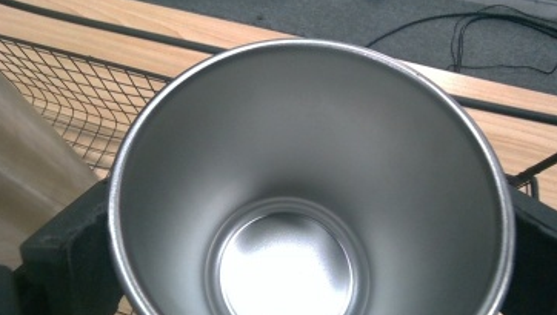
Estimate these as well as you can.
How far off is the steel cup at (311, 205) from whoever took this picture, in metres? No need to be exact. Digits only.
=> 0.1
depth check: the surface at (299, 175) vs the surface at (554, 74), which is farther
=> surface at (554, 74)
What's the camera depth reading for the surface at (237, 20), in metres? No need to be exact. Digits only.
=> 1.3
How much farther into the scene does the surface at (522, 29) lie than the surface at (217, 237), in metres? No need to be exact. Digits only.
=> 1.2
